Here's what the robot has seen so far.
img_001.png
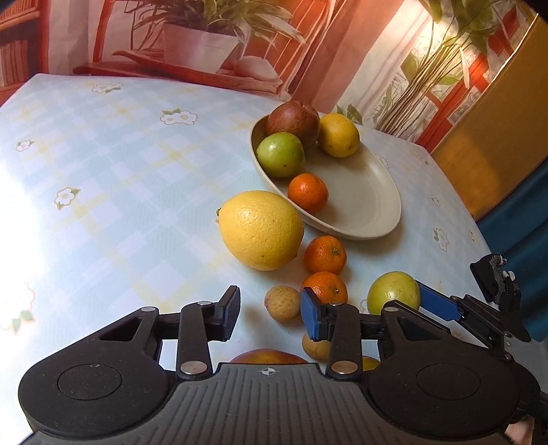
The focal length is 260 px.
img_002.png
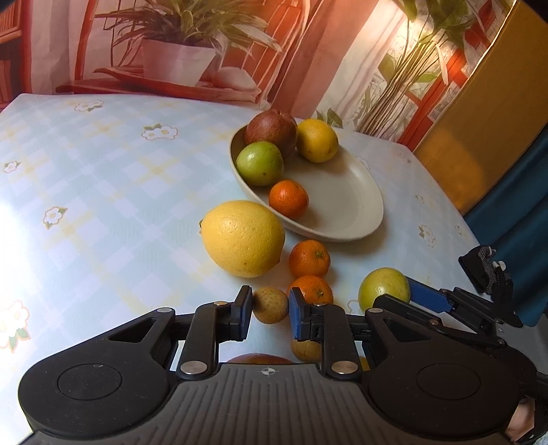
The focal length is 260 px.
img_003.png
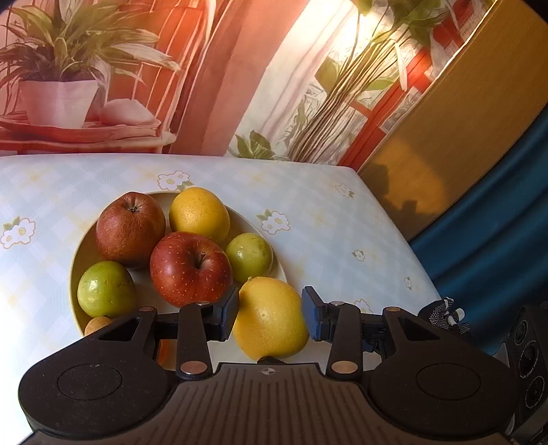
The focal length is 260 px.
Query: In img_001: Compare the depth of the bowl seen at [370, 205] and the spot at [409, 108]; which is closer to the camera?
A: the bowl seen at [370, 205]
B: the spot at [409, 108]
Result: A
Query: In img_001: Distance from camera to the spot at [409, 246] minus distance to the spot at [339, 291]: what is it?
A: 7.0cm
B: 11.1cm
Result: B
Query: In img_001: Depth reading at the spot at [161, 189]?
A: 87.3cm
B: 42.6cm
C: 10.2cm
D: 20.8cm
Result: D
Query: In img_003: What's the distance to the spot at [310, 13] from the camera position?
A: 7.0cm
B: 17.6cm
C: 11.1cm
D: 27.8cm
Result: D
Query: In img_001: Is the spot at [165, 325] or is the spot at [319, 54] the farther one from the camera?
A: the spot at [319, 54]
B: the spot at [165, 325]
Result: A
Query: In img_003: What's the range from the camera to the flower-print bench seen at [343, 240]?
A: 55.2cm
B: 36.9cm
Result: B
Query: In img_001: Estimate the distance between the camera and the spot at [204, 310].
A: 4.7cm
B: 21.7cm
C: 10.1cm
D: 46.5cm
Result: C
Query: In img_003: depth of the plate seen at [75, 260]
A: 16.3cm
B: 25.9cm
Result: A
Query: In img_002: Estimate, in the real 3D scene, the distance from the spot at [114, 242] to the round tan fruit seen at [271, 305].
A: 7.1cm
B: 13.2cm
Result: B
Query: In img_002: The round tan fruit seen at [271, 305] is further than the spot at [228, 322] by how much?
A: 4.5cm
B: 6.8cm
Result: A
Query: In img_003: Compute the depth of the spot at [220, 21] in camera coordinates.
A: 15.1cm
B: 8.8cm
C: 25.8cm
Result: C
